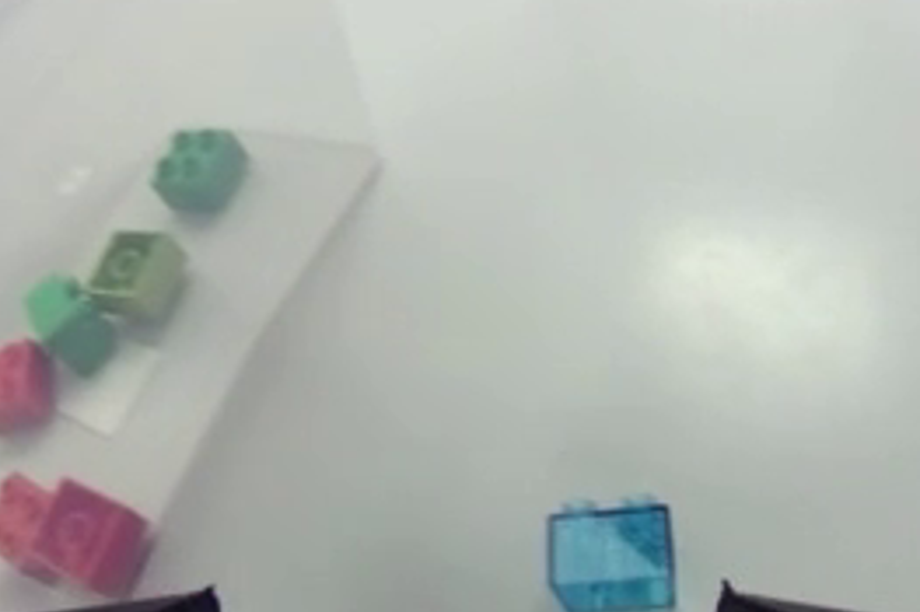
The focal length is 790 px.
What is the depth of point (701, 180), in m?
0.275
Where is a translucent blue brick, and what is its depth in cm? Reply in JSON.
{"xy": [610, 561], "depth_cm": 19.1}
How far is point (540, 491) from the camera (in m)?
0.238
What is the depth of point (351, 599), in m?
0.237
